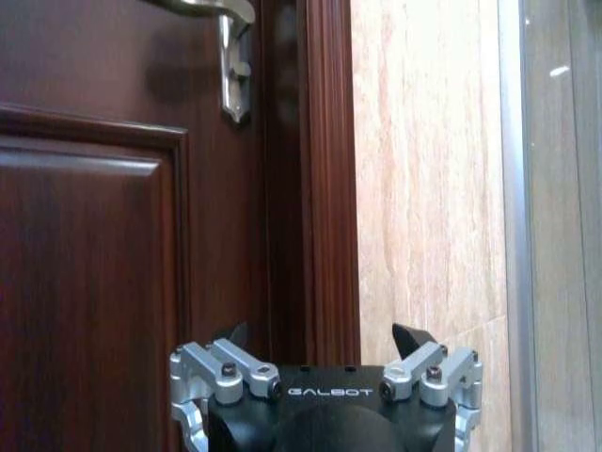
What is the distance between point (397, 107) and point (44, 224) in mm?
505

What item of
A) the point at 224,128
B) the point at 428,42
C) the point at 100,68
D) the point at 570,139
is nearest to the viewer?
the point at 100,68

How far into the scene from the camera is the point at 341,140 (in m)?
0.419

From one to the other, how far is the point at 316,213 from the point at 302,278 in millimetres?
69

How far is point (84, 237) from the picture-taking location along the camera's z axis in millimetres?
363

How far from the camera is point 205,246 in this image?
0.436 meters

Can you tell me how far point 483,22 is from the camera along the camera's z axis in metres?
0.669

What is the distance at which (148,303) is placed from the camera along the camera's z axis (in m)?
0.399

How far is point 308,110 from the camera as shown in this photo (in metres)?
0.415

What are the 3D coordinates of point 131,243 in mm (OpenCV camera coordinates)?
(-219, 13, 389)

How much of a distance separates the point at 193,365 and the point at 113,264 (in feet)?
0.935

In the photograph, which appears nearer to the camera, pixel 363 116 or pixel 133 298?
pixel 133 298

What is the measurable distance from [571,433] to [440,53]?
641 millimetres

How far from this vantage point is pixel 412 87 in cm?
53.2

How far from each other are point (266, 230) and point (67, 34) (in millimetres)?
304

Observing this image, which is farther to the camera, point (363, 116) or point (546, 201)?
point (546, 201)

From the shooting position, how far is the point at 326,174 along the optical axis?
41.2cm

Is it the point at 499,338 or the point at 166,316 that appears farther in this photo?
the point at 499,338

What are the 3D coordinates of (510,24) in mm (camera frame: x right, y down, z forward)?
(485, -360, 701)

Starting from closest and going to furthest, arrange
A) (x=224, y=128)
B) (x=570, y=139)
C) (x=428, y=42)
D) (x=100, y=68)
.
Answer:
(x=100, y=68) < (x=224, y=128) < (x=428, y=42) < (x=570, y=139)

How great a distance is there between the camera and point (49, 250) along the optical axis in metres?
0.347

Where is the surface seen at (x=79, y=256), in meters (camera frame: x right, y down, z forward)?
(-0.265, 0.024, 0.361)

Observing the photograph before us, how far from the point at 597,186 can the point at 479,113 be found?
0.250 meters
